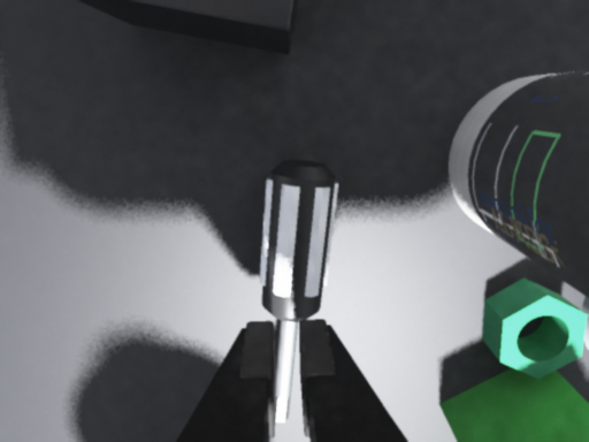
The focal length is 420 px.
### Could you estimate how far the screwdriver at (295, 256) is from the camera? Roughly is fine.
0.12 m

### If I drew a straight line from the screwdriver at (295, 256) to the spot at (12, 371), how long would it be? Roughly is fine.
0.11 m

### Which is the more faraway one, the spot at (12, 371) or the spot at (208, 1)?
the spot at (12, 371)

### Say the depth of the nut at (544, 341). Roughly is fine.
0.14 m

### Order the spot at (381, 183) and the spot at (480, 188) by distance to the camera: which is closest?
the spot at (480, 188)

